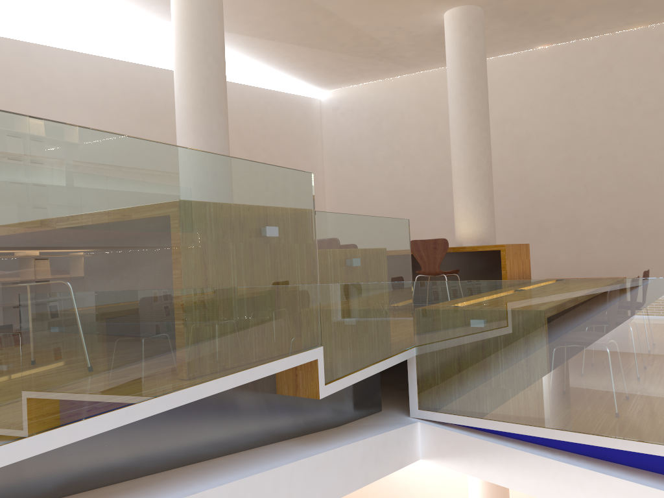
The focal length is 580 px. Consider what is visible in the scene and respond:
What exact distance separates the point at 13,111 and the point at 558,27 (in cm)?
588

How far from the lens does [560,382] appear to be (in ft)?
9.61

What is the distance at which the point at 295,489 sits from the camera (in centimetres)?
224

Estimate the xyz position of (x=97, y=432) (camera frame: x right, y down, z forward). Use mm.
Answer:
(-617, 484, 1513)

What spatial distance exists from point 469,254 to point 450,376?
2895mm

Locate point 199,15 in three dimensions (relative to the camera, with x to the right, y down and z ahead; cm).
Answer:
(-107, -188, 462)

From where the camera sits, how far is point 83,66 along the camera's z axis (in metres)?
5.79

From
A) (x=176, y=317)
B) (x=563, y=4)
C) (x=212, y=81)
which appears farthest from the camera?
(x=563, y=4)

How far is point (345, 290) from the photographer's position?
275cm

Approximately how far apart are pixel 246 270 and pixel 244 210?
221 mm

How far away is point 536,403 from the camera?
9.87ft

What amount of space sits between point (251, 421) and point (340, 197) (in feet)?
22.3

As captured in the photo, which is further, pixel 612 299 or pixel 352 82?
pixel 352 82

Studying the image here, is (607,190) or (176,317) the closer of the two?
(176,317)

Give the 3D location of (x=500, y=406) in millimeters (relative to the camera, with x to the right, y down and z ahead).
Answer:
(919, 855, 3128)

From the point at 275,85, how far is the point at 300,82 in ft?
1.32

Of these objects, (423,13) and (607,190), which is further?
(607,190)

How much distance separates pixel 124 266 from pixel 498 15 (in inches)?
233

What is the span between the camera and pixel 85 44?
5.97 meters

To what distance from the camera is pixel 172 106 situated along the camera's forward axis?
22.1 feet

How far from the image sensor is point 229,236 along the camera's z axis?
202 centimetres

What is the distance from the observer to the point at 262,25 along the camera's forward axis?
21.3ft

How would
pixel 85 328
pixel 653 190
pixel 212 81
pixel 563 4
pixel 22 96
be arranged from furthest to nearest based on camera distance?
pixel 653 190 > pixel 563 4 > pixel 22 96 > pixel 212 81 > pixel 85 328
